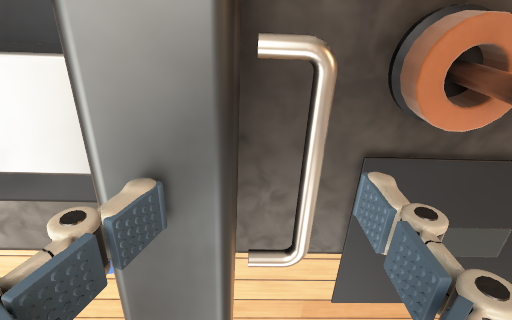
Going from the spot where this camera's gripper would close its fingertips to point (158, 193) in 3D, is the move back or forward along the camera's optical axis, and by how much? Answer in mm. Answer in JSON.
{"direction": "back", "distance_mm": 18}

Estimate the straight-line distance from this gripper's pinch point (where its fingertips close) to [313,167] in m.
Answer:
0.054

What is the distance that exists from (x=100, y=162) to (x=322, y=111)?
107 mm

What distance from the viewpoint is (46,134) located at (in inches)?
9.59

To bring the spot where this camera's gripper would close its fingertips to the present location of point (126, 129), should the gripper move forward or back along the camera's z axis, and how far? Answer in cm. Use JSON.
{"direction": "back", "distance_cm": 2.3}

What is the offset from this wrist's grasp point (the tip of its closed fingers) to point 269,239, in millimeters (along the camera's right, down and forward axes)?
(23, 89, 264)

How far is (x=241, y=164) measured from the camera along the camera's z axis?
351mm

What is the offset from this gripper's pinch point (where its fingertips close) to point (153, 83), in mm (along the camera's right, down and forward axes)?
(-31, -41, -31)

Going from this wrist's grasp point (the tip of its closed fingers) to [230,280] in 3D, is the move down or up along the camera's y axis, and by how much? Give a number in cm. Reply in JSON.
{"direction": "down", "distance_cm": 4.9}

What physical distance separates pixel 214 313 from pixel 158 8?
147 mm

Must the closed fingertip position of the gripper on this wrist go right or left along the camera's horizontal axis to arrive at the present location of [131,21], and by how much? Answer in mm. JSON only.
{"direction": "left", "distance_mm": 35}

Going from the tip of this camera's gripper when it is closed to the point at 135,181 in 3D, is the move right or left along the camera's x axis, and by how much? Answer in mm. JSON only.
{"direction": "left", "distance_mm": 42}

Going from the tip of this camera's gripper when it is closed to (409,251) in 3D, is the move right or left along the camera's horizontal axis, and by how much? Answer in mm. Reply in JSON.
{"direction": "right", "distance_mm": 54}

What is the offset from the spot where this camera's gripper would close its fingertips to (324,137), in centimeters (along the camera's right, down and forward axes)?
(4.3, -2.7, 3.0)

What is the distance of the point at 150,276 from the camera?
0.496 ft

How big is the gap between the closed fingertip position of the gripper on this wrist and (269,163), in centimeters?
21.3

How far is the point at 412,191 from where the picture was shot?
36.5cm

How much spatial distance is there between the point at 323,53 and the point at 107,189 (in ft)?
0.376

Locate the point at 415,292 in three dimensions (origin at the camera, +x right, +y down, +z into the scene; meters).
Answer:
(0.049, 0.041, 0.095)

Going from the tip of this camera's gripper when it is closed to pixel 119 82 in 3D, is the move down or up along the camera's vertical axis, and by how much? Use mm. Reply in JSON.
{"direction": "up", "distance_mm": 41}
